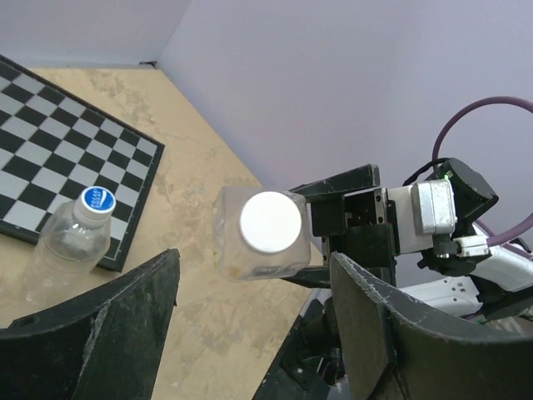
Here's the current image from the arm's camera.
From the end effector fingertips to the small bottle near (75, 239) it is 234 millimeters.
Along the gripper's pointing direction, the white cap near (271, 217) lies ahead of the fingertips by 48 millimeters.
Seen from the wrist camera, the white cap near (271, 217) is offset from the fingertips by 8 millimeters to the right.
